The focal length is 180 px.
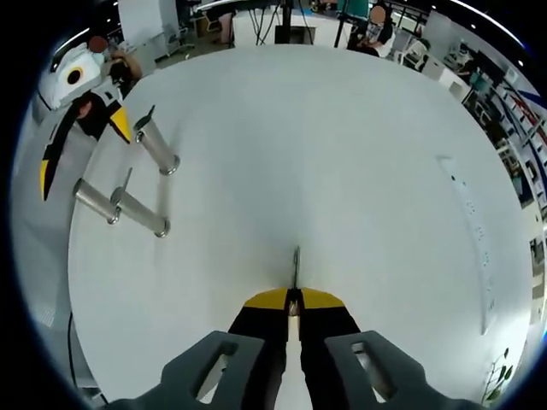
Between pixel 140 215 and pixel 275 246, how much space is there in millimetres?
104

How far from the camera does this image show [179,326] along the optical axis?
102 mm

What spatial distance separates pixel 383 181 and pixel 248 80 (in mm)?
250

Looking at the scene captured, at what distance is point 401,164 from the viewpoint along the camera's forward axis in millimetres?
178

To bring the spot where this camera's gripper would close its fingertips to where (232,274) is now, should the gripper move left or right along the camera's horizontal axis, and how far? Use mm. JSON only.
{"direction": "left", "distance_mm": 43}

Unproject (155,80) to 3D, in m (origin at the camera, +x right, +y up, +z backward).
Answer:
(-0.308, 0.307, -0.266)

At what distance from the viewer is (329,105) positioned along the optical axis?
0.212 meters

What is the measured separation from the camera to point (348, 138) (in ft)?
0.611

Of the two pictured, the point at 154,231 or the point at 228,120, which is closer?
the point at 154,231

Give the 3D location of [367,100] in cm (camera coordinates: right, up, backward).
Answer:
(13.3, 17.4, -23.1)

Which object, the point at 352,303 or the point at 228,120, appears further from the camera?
the point at 228,120

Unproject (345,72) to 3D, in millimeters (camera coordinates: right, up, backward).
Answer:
(123, 278, -276)

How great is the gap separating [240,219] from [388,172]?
0.157 meters

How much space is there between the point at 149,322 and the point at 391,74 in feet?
2.093

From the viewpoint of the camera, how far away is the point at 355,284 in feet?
0.408

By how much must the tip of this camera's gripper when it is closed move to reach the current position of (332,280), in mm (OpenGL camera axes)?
(32, 8, 0)

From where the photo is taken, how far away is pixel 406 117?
22.6 cm

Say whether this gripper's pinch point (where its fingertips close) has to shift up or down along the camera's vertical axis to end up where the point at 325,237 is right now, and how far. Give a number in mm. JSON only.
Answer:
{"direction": "up", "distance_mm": 40}

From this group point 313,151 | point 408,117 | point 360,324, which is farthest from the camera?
point 408,117

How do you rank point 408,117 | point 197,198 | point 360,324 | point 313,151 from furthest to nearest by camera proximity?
point 408,117 → point 313,151 → point 197,198 → point 360,324

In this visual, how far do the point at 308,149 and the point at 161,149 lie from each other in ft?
0.462

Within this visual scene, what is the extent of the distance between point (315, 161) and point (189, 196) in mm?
123

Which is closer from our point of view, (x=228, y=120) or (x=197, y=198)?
(x=197, y=198)

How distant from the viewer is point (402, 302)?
11.7 cm

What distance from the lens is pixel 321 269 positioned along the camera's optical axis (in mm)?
129

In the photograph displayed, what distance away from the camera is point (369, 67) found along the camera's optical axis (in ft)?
1.040

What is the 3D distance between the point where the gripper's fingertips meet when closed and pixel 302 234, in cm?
4.5
